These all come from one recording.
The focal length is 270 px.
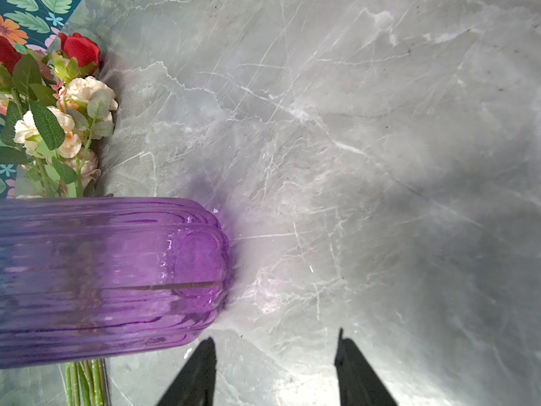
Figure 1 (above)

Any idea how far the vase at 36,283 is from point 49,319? 2.0cm
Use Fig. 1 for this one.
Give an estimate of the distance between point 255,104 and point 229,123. 3.0cm
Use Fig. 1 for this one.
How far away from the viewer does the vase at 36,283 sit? 15.1cm
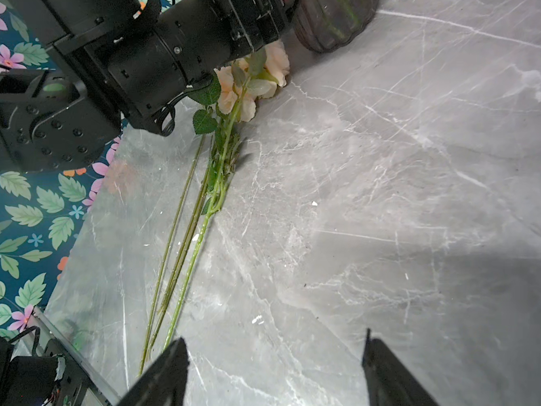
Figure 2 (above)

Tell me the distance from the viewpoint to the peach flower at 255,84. 33.6cm
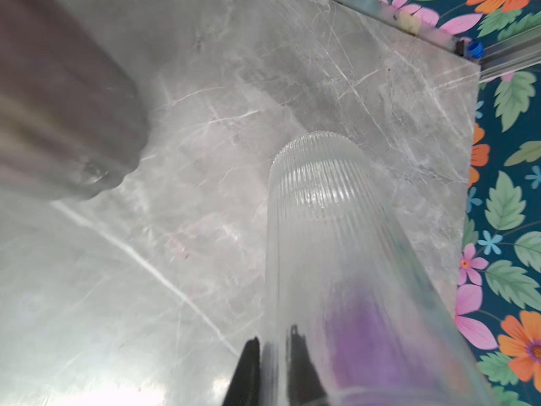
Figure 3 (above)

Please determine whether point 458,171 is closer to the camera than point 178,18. No
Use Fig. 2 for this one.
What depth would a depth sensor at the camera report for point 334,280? 21.9cm
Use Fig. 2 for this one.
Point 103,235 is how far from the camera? 56.5cm
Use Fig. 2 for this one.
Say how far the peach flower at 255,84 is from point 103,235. 44.5cm
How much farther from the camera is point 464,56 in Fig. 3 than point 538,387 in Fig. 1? 27.0cm
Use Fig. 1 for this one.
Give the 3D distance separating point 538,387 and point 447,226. 6.8cm
